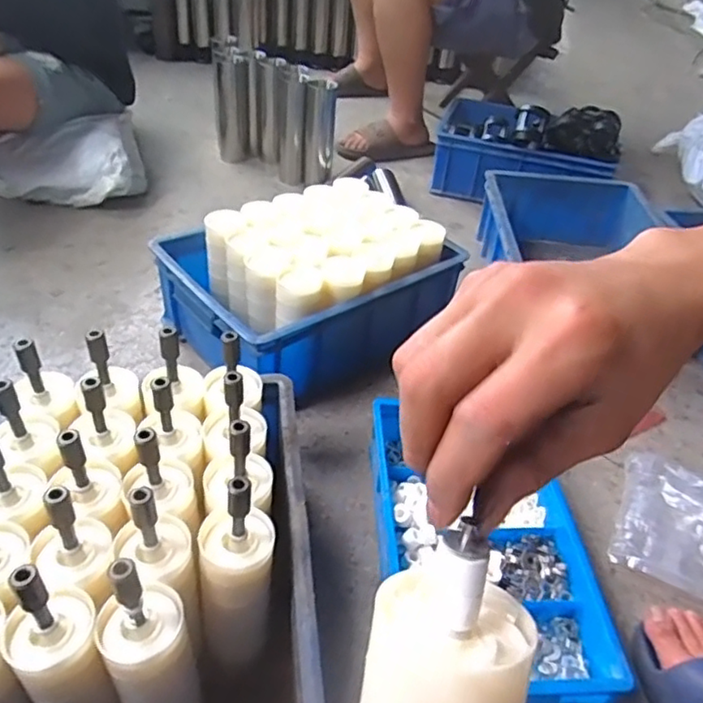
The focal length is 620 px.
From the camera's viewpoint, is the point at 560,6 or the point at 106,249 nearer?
the point at 106,249

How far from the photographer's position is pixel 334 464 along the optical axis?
79.5cm

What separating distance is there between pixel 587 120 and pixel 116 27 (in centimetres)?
107.1

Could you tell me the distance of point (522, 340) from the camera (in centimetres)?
20.7

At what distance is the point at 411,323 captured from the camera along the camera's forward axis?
95.3 centimetres

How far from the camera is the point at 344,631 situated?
24.92 inches

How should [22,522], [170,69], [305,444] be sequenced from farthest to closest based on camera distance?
[170,69] → [305,444] → [22,522]

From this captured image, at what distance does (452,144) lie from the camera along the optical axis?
142.1 centimetres

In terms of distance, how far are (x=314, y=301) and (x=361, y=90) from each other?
1366 millimetres

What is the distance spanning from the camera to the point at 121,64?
137.4cm

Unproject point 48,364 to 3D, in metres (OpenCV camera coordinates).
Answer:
(-0.447, 0.018, 0.913)

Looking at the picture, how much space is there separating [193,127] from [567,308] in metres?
1.72

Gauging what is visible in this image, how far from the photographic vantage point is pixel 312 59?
225.0cm

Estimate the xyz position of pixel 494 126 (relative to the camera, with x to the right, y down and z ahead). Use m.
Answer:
(0.323, -0.508, 1.385)

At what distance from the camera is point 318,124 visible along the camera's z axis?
1.37 meters

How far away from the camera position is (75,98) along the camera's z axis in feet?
4.14

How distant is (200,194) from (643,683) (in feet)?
3.91

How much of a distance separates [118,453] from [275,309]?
0.34 meters

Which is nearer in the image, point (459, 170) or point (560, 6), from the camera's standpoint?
point (459, 170)

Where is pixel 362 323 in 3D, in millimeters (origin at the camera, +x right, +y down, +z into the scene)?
(15, -39, 865)

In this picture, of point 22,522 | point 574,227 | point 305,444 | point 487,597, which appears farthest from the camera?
point 574,227

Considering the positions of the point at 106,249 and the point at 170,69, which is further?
the point at 170,69

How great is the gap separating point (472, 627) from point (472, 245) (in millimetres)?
1154
